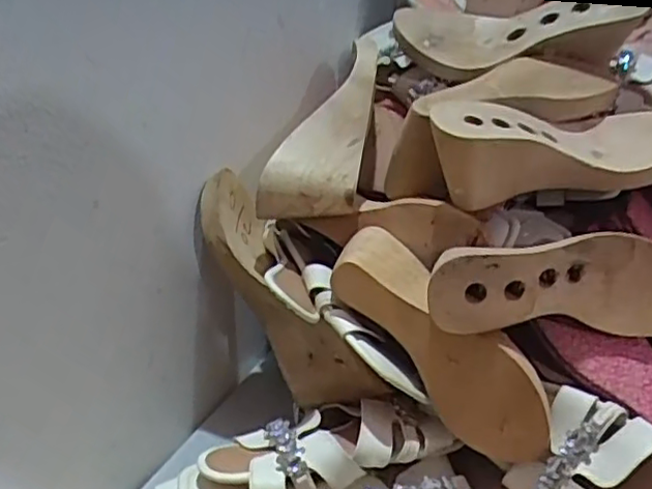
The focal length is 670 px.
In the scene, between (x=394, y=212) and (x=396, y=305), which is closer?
(x=396, y=305)

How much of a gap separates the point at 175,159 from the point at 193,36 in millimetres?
197

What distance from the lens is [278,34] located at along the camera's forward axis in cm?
64.6

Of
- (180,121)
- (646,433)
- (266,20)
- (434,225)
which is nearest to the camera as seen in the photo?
(646,433)

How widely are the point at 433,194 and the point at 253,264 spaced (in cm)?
17.8

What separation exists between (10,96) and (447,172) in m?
0.318

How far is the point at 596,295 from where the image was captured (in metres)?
0.516

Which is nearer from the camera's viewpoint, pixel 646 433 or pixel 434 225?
pixel 646 433

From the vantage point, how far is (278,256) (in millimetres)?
620

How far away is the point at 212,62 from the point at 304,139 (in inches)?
8.74

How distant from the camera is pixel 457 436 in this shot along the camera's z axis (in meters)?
0.515

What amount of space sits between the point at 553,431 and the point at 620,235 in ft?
0.514

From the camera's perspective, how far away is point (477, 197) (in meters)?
0.563

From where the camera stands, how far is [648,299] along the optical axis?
20.15 inches

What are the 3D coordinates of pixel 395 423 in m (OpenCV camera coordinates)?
(0.056, 0.144, 0.536)

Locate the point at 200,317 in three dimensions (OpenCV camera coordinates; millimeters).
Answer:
(-118, 69, 625)

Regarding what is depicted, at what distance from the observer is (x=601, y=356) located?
0.532 meters

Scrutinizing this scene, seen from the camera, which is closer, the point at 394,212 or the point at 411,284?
the point at 411,284

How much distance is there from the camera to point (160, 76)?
774 millimetres

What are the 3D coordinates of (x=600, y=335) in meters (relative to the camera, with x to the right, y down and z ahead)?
(0.221, 0.073, 0.535)

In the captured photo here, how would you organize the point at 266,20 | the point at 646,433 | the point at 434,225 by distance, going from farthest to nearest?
the point at 266,20 > the point at 434,225 > the point at 646,433

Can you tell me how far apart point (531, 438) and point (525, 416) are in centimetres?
1.7

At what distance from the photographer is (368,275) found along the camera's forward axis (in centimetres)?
51.0
